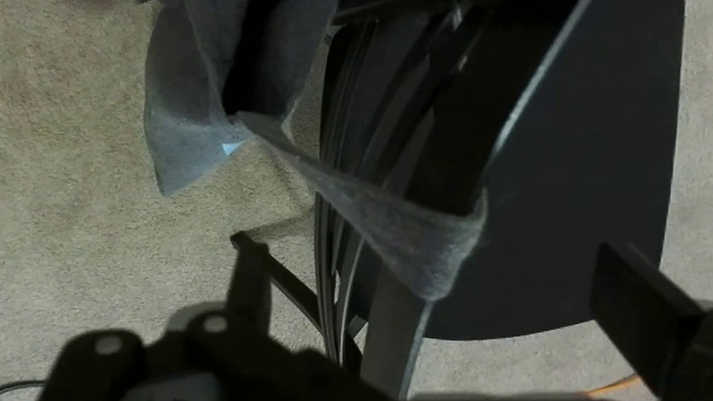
How far does the spot at pixel x=530, y=27 sit from the spot at pixel x=643, y=80 (inches)? No need to be exact. Tell me briefly.
Somewhere around 23 in.
How far does the camera sit from the spot at pixel x=69, y=53 (inches)? No need to be exact. Tell me briefly.
35 in.
Can you tell if the spot at pixel x=295, y=245 is closer to the camera than the spot at pixel x=643, y=80? Write 1 for yes and 0 for no.
0
I want the one farther from the camera, the spot at pixel x=297, y=6 or the spot at pixel x=530, y=27. Tell me briefly.
The spot at pixel x=297, y=6 sits farther back.
the camera and the spot at pixel x=109, y=305 more than 20 in apart? Write 1 for yes and 0 for no.
1
Could you tell me how far apart the spot at pixel x=69, y=53 and the spot at pixel x=297, y=6 really are (inches)? No need to be exact. Tell me briefly.
It's about 24 in.
Not the pixel distance, the real one: how far is the spot at pixel x=403, y=97 from the spot at pixel x=295, y=245 (inches)? No need to be exact. Tell me briefly.
It's about 35 in.
